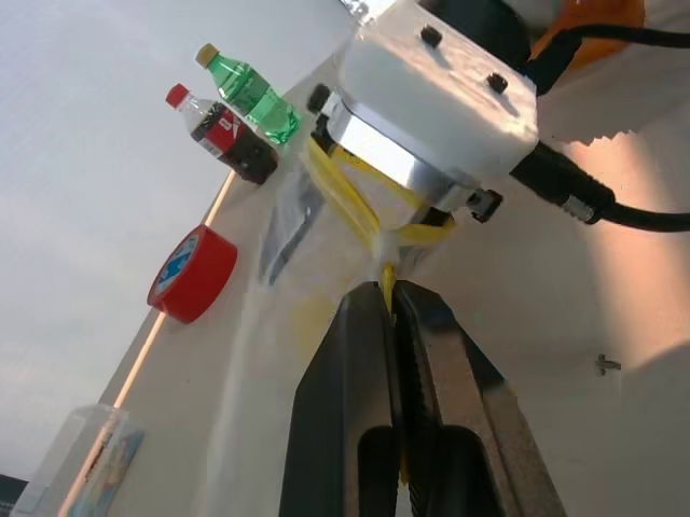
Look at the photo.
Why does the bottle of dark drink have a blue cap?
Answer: Its cap is red, not blue.
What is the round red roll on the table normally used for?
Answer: Taping things together
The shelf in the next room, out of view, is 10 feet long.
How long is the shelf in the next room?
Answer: 10 feet
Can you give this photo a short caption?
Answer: Gripper pinching yellow-edged plastic on a tabletop
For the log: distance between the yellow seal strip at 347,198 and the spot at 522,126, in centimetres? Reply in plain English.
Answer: Best guess: 5.0 centimeters.
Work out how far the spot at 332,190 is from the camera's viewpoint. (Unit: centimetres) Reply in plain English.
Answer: I'd say 12.6 centimeters.
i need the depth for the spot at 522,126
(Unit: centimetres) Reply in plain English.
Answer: Depth: 9.4 centimeters.
